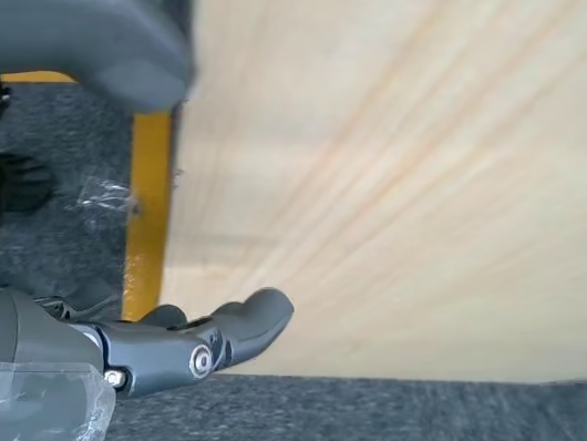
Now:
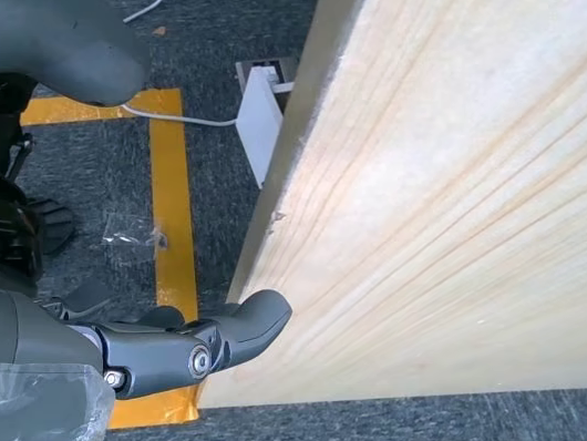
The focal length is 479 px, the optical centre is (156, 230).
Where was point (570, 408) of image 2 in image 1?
[503, 400]
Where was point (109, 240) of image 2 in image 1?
[84, 203]
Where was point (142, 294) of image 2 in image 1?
[111, 258]
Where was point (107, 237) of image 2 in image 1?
[83, 200]
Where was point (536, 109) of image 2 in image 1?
[381, 88]
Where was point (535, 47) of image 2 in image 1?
[361, 30]
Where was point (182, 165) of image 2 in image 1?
[163, 136]
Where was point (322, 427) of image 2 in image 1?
[270, 398]
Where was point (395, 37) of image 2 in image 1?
[237, 8]
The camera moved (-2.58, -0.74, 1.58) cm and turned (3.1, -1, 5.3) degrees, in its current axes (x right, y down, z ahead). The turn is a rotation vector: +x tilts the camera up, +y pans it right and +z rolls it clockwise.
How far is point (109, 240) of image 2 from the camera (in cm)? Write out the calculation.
Match in image 1: (84, 203)
Lens distortion: small
Corrected for the turn = (84, 203) rotated by (-3.1, 1, -5.3) degrees = (92, 235)
Shift in x = 92 − 109 = -17 px
Pixels from centre = 92 − 156 = -64 px
Depth = (focal length × move right − pixels from centre × move ahead) / shift = (479 × (-2.58) − (-64) × 1.58) / (-17) = (-1235.82 − (-101.12)) / (-17) = -1134.7 / (-17) = 66.7 cm
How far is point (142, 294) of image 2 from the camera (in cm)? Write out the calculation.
Match in image 1: (111, 258)
Lens distortion: small
Corrected for the turn = (111, 258) rotated by (-3.1, 1, -5.3) degrees = (123, 288)
Shift in x = 123 − 142 = -19 px
Pixels from centre = 123 − 156 = -33 px
Depth = (focal length × move right − pixels from centre × move ahead) / shift = (479 × (-2.58) − (-33) × 1.58) / (-19) = (-1235.82 − (-52.14)) / (-19) = -1183.68 / (-19) = 62.3 cm
